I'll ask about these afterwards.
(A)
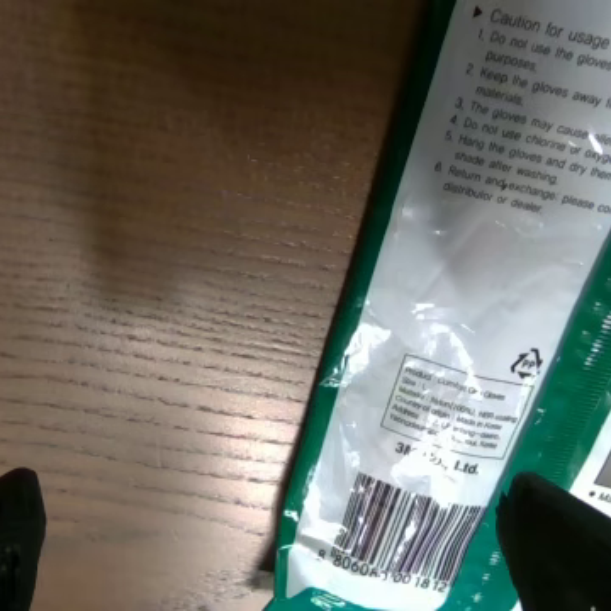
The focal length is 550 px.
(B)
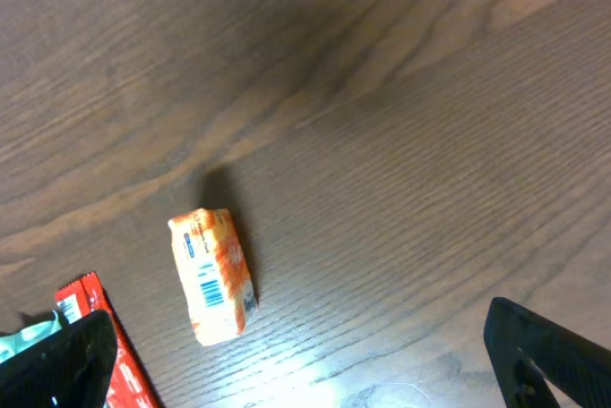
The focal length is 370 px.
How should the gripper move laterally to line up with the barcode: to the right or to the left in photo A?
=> right
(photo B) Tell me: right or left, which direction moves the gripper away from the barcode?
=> right
